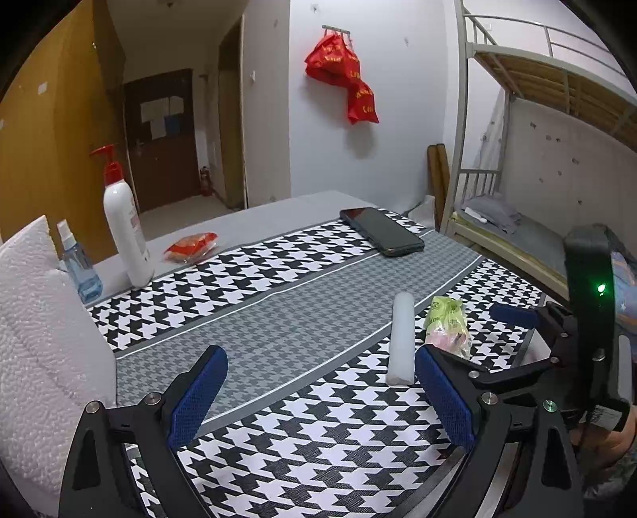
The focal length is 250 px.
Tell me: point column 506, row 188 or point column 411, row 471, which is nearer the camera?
Point column 411, row 471.
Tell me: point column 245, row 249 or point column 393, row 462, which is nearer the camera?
Point column 393, row 462.
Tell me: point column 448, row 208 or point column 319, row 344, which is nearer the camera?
Point column 319, row 344.
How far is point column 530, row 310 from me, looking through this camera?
16.4 cm.
